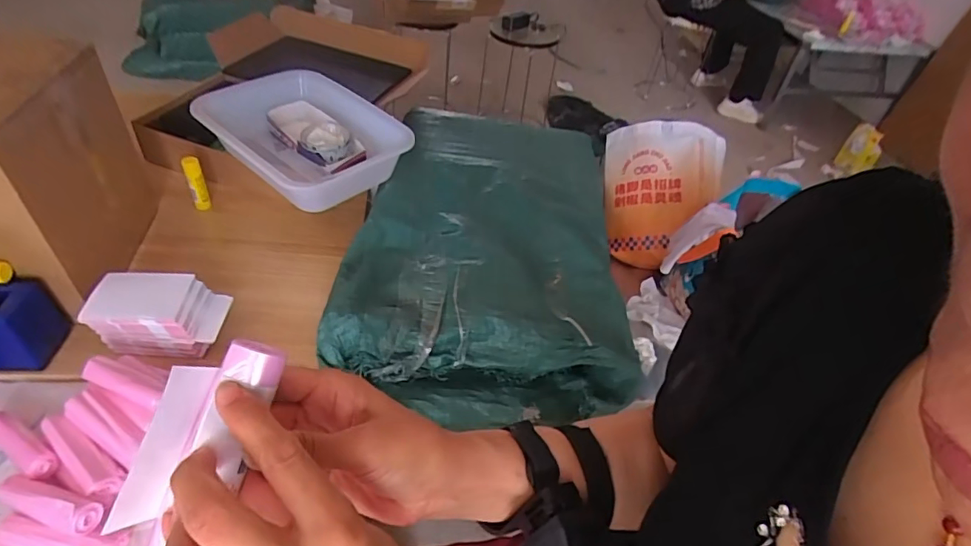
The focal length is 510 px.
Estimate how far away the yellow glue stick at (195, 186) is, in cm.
89.4
